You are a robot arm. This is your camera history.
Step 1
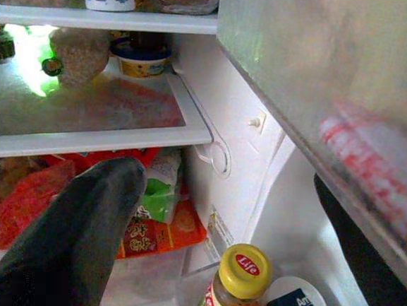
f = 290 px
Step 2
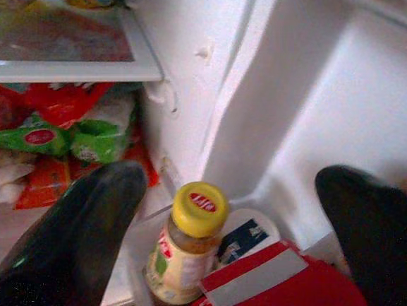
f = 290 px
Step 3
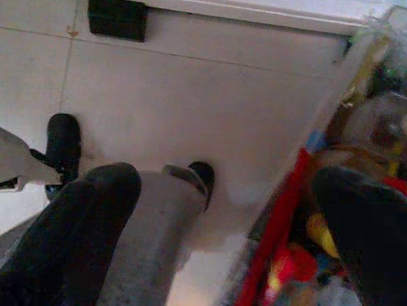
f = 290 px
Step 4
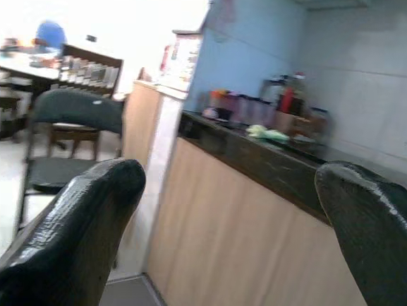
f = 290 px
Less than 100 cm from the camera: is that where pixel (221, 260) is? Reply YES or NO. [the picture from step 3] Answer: YES
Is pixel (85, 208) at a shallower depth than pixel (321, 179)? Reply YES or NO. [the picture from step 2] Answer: YES
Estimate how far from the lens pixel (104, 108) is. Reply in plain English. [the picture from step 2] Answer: I'd estimate 39.6 cm.
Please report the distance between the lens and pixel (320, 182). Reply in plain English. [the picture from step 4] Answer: 10.3 cm.
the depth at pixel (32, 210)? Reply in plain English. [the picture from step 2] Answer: 46.8 cm, roughly.
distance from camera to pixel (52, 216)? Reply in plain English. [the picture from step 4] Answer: It's about 6.4 cm away.
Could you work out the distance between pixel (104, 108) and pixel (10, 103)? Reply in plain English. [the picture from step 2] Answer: About 11.9 cm, straight-line.
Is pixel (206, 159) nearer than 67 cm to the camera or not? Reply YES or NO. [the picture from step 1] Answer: YES
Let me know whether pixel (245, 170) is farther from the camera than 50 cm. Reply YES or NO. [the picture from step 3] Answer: YES
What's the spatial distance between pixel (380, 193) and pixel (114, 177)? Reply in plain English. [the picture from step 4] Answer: 7.3 cm or so.
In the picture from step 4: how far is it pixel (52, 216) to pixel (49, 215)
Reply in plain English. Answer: Around 0.1 cm, point to point.
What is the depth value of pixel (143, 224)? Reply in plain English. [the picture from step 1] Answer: It's about 51.8 cm away.
